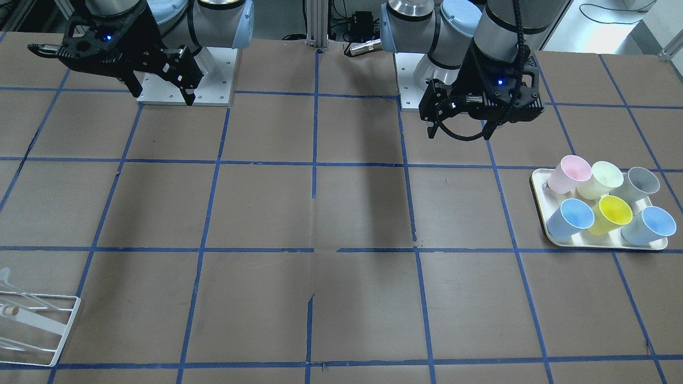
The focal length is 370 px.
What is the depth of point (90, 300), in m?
0.770
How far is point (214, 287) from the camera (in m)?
0.798
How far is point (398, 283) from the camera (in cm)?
82.6
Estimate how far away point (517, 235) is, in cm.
89.7
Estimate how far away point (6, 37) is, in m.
1.147
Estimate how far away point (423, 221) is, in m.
0.902
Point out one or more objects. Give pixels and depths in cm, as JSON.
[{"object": "white wire cup rack", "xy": [34, 329], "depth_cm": 73.7}, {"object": "yellow plastic cup", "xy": [611, 212], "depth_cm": 89.1}]
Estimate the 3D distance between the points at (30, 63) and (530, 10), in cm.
134.0
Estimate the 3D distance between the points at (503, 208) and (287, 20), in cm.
191.2
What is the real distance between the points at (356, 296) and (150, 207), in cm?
53.3
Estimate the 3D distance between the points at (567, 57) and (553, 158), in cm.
44.7
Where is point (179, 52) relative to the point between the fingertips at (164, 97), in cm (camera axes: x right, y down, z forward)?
6.5, -3.9, -9.1
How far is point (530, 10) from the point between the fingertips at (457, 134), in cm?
24.3
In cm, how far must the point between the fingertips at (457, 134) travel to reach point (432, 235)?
33.4
